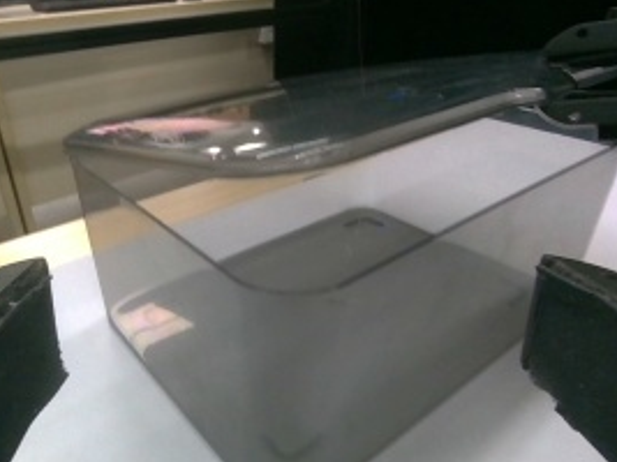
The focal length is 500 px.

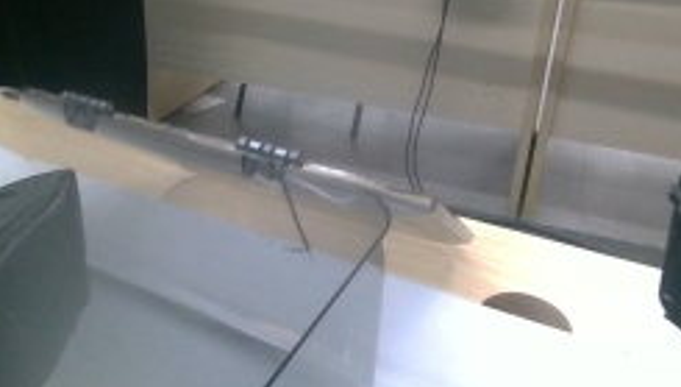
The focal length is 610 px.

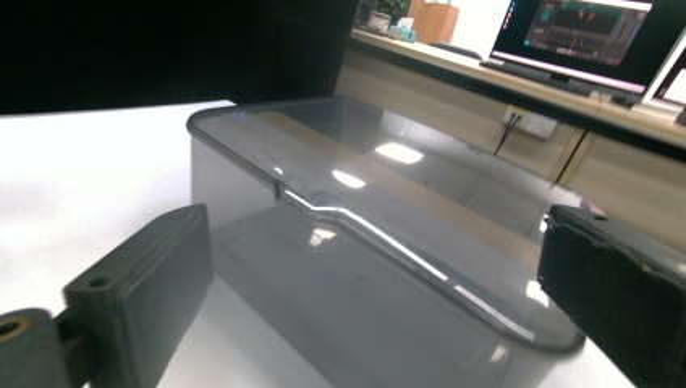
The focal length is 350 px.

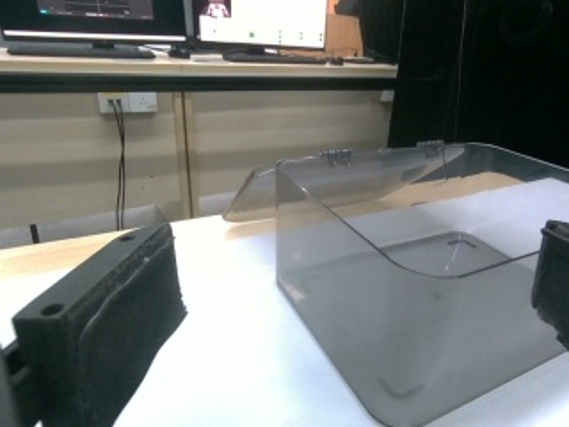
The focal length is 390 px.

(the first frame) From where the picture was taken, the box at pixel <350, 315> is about 150 millimetres away.
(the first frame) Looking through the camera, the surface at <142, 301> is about 208 millimetres away.
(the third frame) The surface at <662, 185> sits 1115 millimetres from the camera.
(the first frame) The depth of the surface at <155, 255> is 177 millimetres.
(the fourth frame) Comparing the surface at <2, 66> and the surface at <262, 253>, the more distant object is the surface at <2, 66>.
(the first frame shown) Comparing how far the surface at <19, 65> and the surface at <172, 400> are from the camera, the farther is the surface at <19, 65>.
